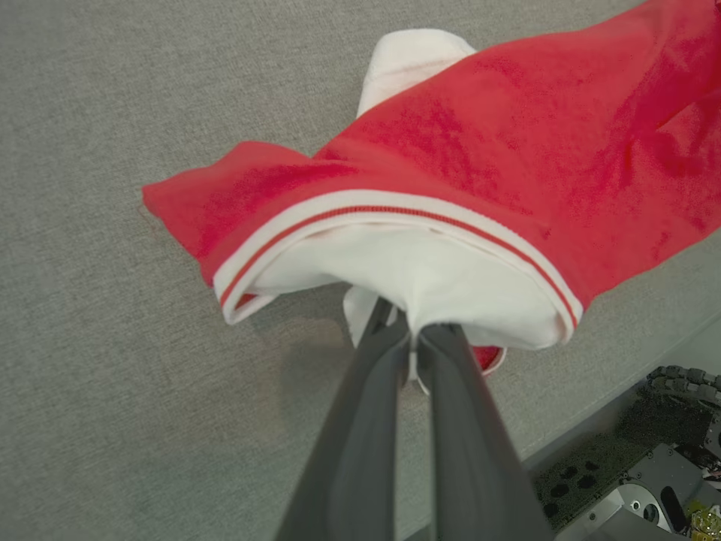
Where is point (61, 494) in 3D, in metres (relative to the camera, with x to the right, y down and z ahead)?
(-0.120, 0.090, 0.156)

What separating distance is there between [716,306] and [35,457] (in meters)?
0.41

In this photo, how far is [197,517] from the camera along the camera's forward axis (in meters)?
0.17

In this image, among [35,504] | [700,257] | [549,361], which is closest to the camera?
[35,504]

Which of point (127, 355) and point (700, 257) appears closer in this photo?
point (127, 355)

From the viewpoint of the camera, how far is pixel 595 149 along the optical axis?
179 mm

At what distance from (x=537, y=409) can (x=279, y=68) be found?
23.3 centimetres

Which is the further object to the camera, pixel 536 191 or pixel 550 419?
pixel 550 419

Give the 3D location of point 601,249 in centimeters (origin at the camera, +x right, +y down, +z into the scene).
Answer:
(12.9, -1.1, 18.3)

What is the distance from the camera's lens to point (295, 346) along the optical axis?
0.17 metres

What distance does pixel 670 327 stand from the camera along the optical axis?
0.759 ft

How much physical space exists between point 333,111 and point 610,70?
5.93 inches

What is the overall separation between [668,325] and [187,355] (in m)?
0.29

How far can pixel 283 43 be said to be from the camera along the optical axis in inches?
7.37

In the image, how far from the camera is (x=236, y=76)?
181 millimetres

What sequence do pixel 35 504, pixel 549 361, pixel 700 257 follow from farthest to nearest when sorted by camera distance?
pixel 700 257
pixel 549 361
pixel 35 504

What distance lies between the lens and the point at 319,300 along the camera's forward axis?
174 millimetres

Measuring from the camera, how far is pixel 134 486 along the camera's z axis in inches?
6.32

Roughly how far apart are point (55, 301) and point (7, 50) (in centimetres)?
12.0

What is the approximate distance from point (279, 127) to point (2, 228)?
0.398 ft

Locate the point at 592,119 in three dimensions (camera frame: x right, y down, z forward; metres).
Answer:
(0.121, -0.079, 0.176)

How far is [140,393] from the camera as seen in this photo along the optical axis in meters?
0.16

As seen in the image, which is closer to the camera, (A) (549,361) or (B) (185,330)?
(B) (185,330)
